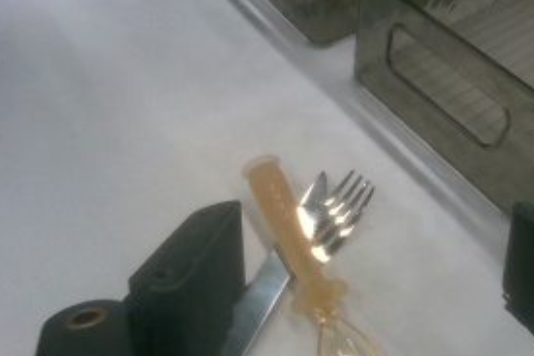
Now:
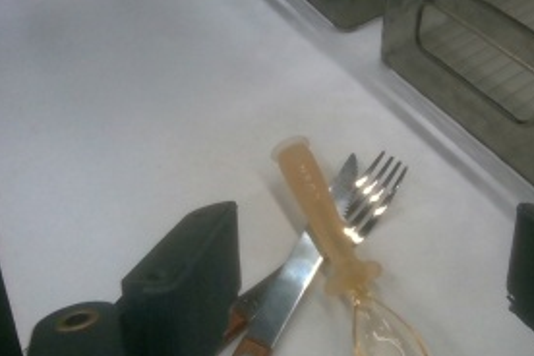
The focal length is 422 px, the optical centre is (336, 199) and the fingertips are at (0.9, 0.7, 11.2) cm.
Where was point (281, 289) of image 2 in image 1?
[249, 306]
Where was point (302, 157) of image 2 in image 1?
[272, 176]
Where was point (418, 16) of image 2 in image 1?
[389, 38]
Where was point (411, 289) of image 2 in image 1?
[376, 306]
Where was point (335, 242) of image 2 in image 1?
[302, 261]
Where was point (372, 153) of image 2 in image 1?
[342, 172]
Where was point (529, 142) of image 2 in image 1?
[492, 164]
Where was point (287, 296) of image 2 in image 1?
[254, 314]
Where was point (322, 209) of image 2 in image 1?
[291, 229]
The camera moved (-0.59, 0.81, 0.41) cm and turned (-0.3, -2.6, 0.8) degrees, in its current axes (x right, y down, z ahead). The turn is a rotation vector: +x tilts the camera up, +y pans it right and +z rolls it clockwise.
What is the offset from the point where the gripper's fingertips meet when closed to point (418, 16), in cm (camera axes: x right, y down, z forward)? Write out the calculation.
Same point in image 1: (389, 38)
Lens distortion: small
With the camera's turn undone = (389, 38) rotated by (0.3, 2.6, -0.8) degrees = (406, 34)
Shift in y = 34 - 16 = 18 px
Pixels from centre = 34 - 199 = -165 px
Depth = (focal length × move down - pixels from centre × move ahead) / shift = (422 × 0.81 - (-165) × 0.41) / 18 = (341.82 - (-67.65)) / 18 = 409.47 / 18 = 22.7 cm
Right of the camera = (x - centre x) × depth / focal length = (418 - 336) × 22.7 / 422 = 4.4 cm
Down from the camera = (y - centre y) × depth / focal length = (16 - 199) × 22.7 / 422 = -9.8 cm
Offset = (right, down, depth) - fingertips = (4.4, -9.8, 22.7) - (0.9, 0.7, 11.2) = (3.5, -10.5, 11.5) cm
Between the fingers? no
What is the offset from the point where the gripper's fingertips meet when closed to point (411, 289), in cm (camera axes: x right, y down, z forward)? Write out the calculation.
Same point in image 1: (376, 306)
Lens distortion: small
With the camera's turn undone = (376, 306) rotated by (0.3, 2.6, -0.8) degrees = (397, 304)
Shift in y = 304 - 289 = 15 px
Pixels from centre = 304 - 199 = 105 px
Depth = (focal length × move down - pixels from centre × move ahead) / shift = (422 × 0.81 - 105 × 0.41) / 15 = (341.82 - 43.05) / 15 = 298.77 / 15 = 19.9 cm
Right of the camera = (x - centre x) × depth / focal length = (411 - 336) × 19.9 / 422 = 3.5 cm
Down from the camera = (y - centre y) × depth / focal length = (289 - 199) × 19.9 / 422 = 4.2 cm
Offset = (right, down, depth) - fingertips = (3.5, 4.2, 19.9) - (0.9, 0.7, 11.2) = (2.6, 3.5, 8.7) cm
Between the fingers? no
